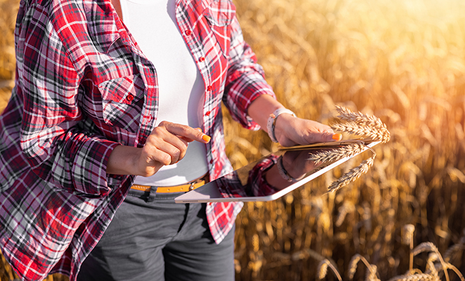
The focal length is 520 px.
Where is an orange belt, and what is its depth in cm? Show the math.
Position in the image: (176, 187)
Edges: (130, 188), (207, 181)
Size in the image = √((207 − 130)² + (188 − 181)²) = 77 px
Physical size ≈ 12.0 cm
Distance = focal length × physical size ÷ size in the image = 520 × 12.0 ÷ 77 = 81.0 cm
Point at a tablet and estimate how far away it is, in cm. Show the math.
Position in the image: (270, 175)
Edges: (176, 202), (377, 141)
Size in the image = √((377 − 176)² + (202 − 141)²) = 210 px
Physical size ≈ 28.1 cm
Distance = focal length × physical size ÷ size in the image = 520 × 28.1 ÷ 210 = 69.6 cm
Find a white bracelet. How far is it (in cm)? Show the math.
Position in the image: (273, 122)
Edges: (268, 135), (283, 108)
Size in the image = √((283 − 268)² + (135 − 108)²) = 31 px
Physical size ≈ 4.7 cm
Distance = focal length × physical size ÷ size in the image = 520 × 4.7 ÷ 31 = 78.8 cm
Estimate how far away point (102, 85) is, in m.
0.695
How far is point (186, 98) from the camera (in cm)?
77.6
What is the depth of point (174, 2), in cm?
75.2
